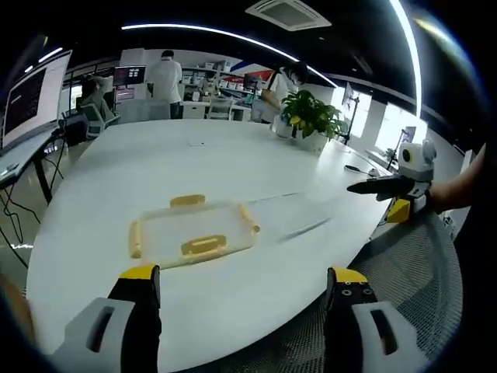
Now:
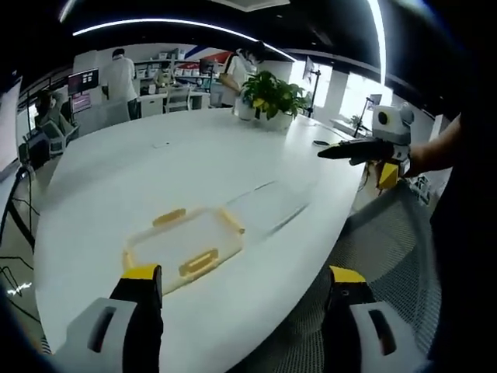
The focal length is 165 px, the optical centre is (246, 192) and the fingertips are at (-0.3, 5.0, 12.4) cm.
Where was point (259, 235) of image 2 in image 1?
[274, 238]
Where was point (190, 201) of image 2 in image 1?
[212, 193]
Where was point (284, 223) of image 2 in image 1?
[302, 232]
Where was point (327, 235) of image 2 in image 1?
[342, 254]
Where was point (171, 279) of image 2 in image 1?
[172, 255]
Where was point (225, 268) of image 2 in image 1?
[233, 259]
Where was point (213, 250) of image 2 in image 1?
[221, 236]
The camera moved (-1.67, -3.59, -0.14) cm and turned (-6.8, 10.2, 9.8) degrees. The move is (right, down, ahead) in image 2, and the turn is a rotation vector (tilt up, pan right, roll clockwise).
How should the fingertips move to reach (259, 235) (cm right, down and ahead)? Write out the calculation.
In image 1: (274, 238)
Lens distortion: small
Without the rotation = (274, 238) rotated by (6.8, -10.2, -9.8) degrees = (250, 214)
Shift in y = 214 − 235 = -21 px
Pixels from centre = 214 − 192 = 22 px
Depth = (focal length × move down − pixels from centre × move ahead) ÷ shift = (165 × (-3.59) − 22 × (-0.14)) ÷ (-21) = (-592.35 − (-3.08)) ÷ (-21) = -589.27 ÷ (-21) = 28.1 cm
Right of the camera ≈ 2.3 cm
Down from the camera ≈ 7.6 cm
Offset = (right, down, depth) − fingertips = (2.3, 7.6, 28.1) − (-0.3, 5.0, 12.4) = (2.6, 2.6, 15.7) cm
Would the fingertips close on that exact spot? no
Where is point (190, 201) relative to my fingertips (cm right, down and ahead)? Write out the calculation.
In image 1: (212, 193)
Lens distortion: small
Without the rotation = (212, 193) rotated by (6.8, -10.2, -9.8) degrees = (179, 182)
Shift in y = 182 − 201 = -19 px
Pixels from centre = 182 − 192 = -10 px
Depth = (focal length × move down − pixels from centre × move ahead) ÷ shift = (165 × (-3.59) − (-10) × (-0.14)) ÷ (-19) = (-592.35 − 1.4) ÷ (-19) = -593.75 ÷ (-19) = 31.2 cm
Right of the camera ≈ -11.0 cm
Down from the camera ≈ 1.9 cm
Offset = (right, down, depth) − fingertips = (-11.0, 1.9, 31.2) − (-0.3, 5.0, 12.4) = (-10.7, -3.1, 18.8) cm
Would the fingertips close on that exact spot? no
